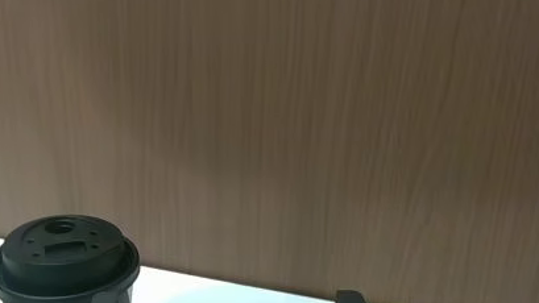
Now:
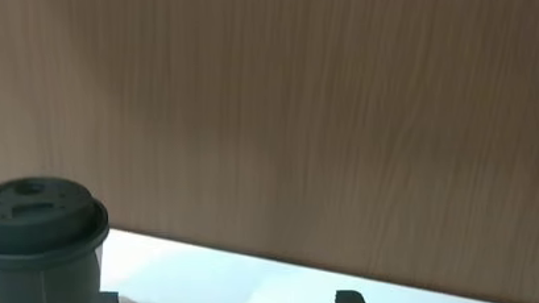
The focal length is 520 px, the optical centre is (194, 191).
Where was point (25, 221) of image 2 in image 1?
[59, 261]
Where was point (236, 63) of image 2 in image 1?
[258, 99]
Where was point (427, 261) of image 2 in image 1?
[452, 293]
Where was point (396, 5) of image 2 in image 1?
[416, 42]
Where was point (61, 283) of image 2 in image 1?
out of view
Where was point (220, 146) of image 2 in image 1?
[242, 181]
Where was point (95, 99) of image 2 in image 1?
[116, 135]
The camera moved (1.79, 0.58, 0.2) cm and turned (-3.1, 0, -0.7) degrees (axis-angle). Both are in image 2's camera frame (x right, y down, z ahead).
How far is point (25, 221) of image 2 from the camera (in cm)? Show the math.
Same point in image 1: (59, 261)
Lens distortion: small
Without the rotation = (59, 261) rotated by (3.1, 0, 0.7) degrees = (59, 231)
Disparity in x = 59 - 25 = 34 px
Pixels from centre = 59 - 194 = -135 px
Depth = (focal length * move right - pixels from centre * move ahead) / disparity = (520 * 1.79 - (-135) * 0.2) / 34 = (930.8 - (-27)) / 34 = 957.8 / 34 = 28.2 cm
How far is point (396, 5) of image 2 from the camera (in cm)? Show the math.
Same point in image 1: (416, 42)
Lens distortion: small
Without the rotation = (416, 42) rotated by (3.1, 0, 0.7) degrees = (422, 14)
Disparity in x = 422 - 396 = 26 px
Pixels from centre = 422 - 194 = 228 px
Depth = (focal length * move right - pixels from centre * move ahead) / disparity = (520 * 1.79 - 228 * 0.2) / 26 = (930.8 - 45.6) / 26 = 885.2 / 26 = 34.0 cm
